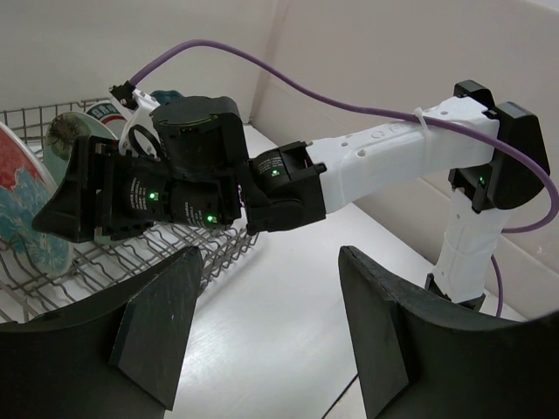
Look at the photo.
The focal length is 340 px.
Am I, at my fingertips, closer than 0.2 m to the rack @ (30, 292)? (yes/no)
No.
